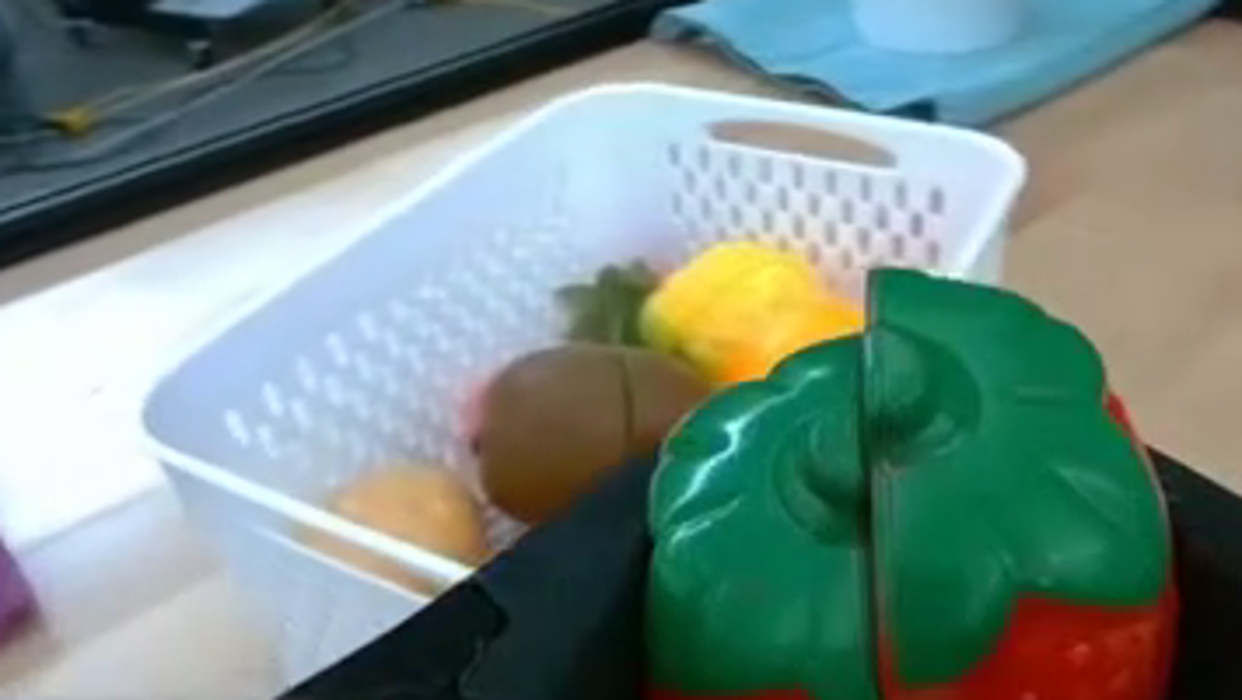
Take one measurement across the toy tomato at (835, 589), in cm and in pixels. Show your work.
Actual size ~ 3.6 cm
Endpoints: (648, 589), (1177, 589)
Size in the image = 1177 - 648 = 529 px
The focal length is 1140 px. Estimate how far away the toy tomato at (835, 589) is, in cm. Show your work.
Depth = focal length * actual size / size in the image = 1140 * 3.6 / 529 = 7.8 cm
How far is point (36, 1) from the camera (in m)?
3.43
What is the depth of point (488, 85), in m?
0.58
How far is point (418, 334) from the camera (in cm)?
30.8
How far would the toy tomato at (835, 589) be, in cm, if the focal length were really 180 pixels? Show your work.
Depth = focal length * actual size / size in the image = 180 * 3.6 / 529 = 1.2 cm
